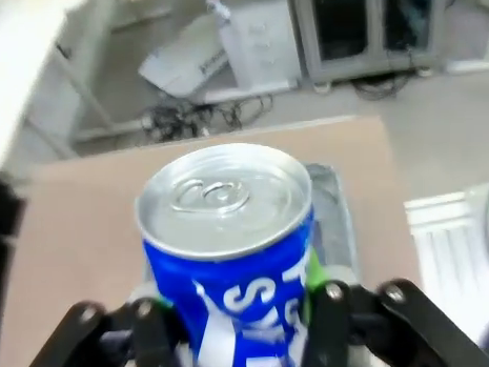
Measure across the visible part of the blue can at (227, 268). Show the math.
Actual size ≈ 4.6 cm
Endpoints: (154, 282), (310, 253)
Size in the image = sqrt((310 - 154)^2 + (282 - 253)^2) = 159 px
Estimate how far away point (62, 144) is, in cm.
110.2
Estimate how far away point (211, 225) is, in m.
0.104
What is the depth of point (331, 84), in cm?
173.4
